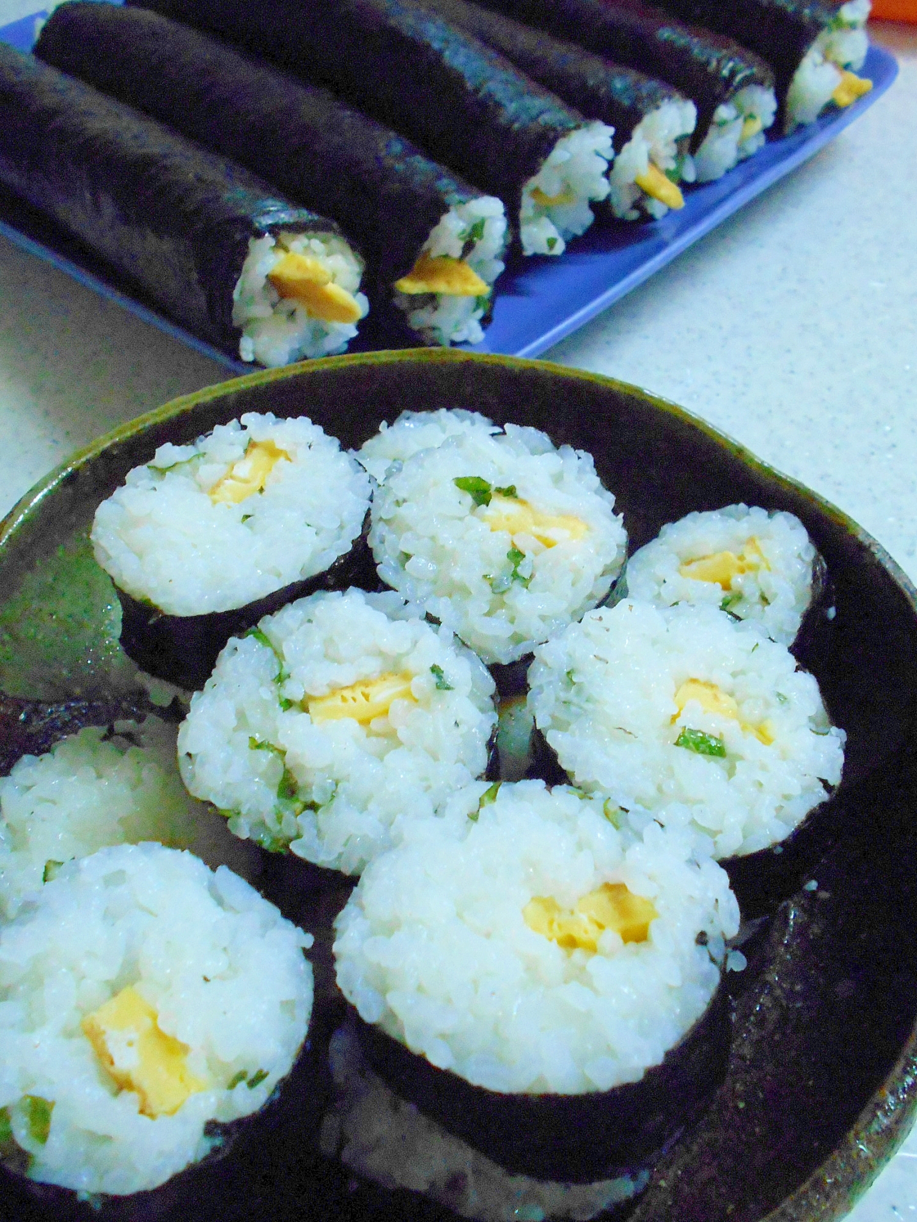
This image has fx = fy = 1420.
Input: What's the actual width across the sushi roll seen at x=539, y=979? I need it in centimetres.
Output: Maybe 4.6cm.
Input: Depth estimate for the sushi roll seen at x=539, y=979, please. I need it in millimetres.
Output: Somewhere near 166mm.
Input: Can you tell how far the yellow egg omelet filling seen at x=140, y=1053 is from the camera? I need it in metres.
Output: It's about 0.160m away.
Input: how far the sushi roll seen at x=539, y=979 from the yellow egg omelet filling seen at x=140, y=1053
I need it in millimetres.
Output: I get 46mm.
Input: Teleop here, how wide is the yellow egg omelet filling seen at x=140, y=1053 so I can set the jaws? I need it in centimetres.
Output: Around 0.8cm across.
